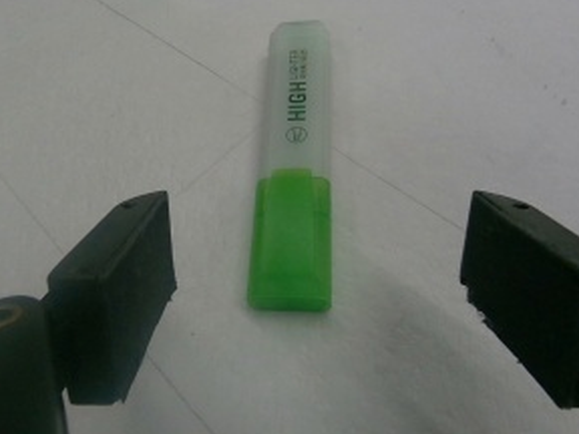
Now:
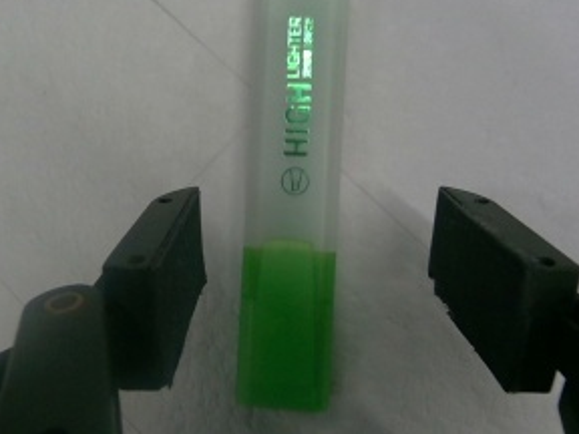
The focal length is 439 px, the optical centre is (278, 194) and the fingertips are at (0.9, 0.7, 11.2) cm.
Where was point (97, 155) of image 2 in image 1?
[146, 148]
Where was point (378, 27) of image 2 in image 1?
[353, 69]
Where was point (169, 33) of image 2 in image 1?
[207, 78]
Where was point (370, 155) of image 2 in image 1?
[355, 138]
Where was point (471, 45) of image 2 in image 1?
[418, 74]
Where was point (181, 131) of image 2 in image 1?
[212, 130]
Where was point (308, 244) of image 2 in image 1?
[307, 171]
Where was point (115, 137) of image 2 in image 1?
[162, 136]
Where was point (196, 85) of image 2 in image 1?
[223, 104]
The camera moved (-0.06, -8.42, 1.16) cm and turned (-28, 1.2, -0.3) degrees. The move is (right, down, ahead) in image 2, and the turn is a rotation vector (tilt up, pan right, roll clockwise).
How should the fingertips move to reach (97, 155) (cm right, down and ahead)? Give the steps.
In image 1: (146, 148)
Lens distortion: small
Without the rotation = (146, 148) rotated by (28, -1.2, 0.3) degrees = (109, -104)
Parallax in y = -104 − 155 = -259 px
Pixels from centre = -104 − 194 = -298 px
Depth = (focal length × move down − pixels from centre × move ahead) ÷ parallax = (439 × (-8.42) − (-298) × 1.16) ÷ (-259) = (-3696.38 − (-345.68)) ÷ (-259) = -3350.7 ÷ (-259) = 12.9 cm
Right of the camera = (x − centre x) × depth ÷ focal length = (97 − 278) × 12.9 ÷ 439 = -5.3 cm
Down from the camera = (y − centre y) × depth ÷ focal length = (155 − 194) × 12.9 ÷ 439 = -1.1 cm
From the fingertips = (right, down, depth) − fingertips = (-5.3, -1.1, 12.9) − (0.9, 0.7, 11.2) = (-6.2, -1.8, 1.7) cm
Between the fingers? no
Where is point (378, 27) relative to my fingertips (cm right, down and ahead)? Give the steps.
In image 1: (353, 69)
Lens distortion: small
Without the rotation = (353, 69) rotated by (28, -1.2, 0.3) degrees = (368, -226)
Parallax in y = -226 − 27 = -253 px
Pixels from centre = -226 − 194 = -420 px
Depth = (focal length × move down − pixels from centre × move ahead) ÷ parallax = (439 × (-8.42) − (-420) × 1.16) ÷ (-253) = (-3696.38 − (-487.2)) ÷ (-253) = -3209.18 ÷ (-253) = 12.7 cm
Right of the camera = (x − centre x) × depth ÷ focal length = (378 − 278) × 12.7 ÷ 439 = 2.9 cm
Down from the camera = (y − centre y) × depth ÷ focal length = (27 − 194) × 12.7 ÷ 439 = -4.8 cm
From the fingertips = (right, down, depth) − fingertips = (2.9, -4.8, 12.7) − (0.9, 0.7, 11.2) = (2.0, -5.5, 1.5) cm
Between the fingers? no
